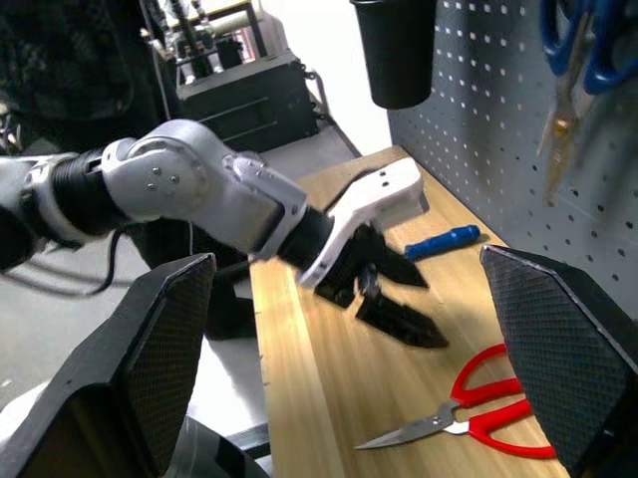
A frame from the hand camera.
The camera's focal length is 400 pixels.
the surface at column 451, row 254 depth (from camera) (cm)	43.4
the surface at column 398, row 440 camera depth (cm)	29.2
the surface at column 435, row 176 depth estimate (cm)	57.5
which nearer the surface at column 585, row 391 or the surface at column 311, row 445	surface at column 585, row 391
